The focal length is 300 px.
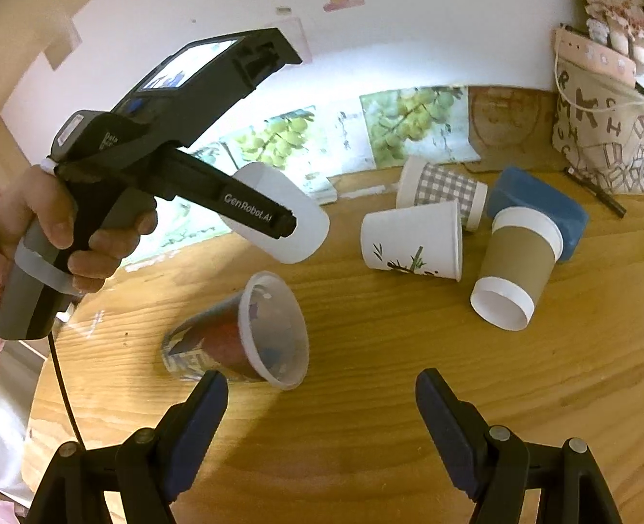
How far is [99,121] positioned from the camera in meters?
0.08

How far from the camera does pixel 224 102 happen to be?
12.3cm

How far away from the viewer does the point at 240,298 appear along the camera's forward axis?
7.84 inches

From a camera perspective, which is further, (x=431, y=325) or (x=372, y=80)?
(x=372, y=80)

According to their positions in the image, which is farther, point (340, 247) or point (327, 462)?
point (340, 247)

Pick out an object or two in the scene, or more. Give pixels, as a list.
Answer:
- blue box (545,209)
- lettered cloth bag (618,141)

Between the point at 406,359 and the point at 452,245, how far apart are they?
0.10m

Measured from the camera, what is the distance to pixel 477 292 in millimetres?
201

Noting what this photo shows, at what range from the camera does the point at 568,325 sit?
18.8cm

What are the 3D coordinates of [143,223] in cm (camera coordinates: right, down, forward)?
(-9.8, -2.4, 14.3)

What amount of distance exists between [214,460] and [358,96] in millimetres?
443

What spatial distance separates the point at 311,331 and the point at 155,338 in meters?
0.20

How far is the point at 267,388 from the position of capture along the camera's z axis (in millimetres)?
234

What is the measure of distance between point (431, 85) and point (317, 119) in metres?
0.17

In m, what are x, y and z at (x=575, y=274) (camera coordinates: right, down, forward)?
(0.249, 0.004, 0.215)

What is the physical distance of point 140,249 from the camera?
18.16 inches

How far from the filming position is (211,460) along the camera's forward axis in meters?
0.20

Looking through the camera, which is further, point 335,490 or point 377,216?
point 377,216
